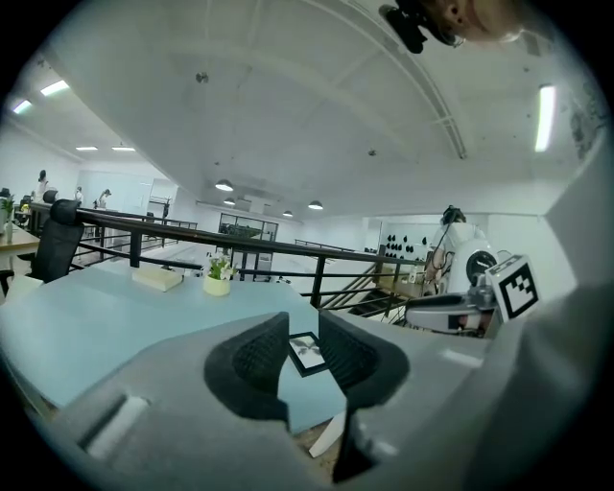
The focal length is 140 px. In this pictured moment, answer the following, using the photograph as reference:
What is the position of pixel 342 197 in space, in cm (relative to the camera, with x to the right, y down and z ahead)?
(128.9, -157.5, 503.6)

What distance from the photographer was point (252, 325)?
8.0 cm

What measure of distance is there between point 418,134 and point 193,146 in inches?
216.84

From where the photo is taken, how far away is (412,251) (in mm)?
4780

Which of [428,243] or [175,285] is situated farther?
[428,243]

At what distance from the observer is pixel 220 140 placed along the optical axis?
9.873ft

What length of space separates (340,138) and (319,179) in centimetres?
205.2

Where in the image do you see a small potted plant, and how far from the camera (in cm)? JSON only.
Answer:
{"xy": [217, 278], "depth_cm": 62.6}

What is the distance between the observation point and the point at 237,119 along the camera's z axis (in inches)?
96.17

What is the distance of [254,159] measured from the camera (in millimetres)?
4028

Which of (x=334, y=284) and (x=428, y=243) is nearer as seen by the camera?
(x=334, y=284)

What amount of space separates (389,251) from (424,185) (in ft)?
10.391

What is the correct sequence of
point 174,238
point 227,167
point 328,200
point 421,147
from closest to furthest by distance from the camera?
point 174,238, point 421,147, point 227,167, point 328,200

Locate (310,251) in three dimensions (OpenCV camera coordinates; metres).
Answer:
(0.033, 0.095, 1.206)

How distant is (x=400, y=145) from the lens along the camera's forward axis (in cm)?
268.9

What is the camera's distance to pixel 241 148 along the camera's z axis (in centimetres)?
344.9

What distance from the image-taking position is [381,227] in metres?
5.362

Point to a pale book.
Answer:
(157, 278)

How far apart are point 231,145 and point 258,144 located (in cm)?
76.2
